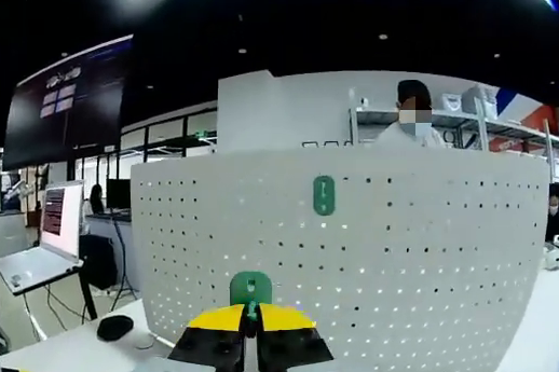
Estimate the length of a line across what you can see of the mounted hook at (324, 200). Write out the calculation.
Actual size ≈ 4.6 cm
Edge pixels: (324, 175), (324, 216)
Apparent size = 216 − 175 = 41 px
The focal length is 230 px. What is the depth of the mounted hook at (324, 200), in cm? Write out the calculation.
Depth = focal length × actual size / apparent size = 230 × 4.6 / 41 = 25.8 cm
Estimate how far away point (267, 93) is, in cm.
273.3
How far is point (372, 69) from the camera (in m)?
2.207
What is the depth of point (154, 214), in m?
0.369
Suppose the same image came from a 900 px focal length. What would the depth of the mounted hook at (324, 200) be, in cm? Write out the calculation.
Depth = focal length × actual size / apparent size = 900 × 4.6 / 41 = 101.0 cm
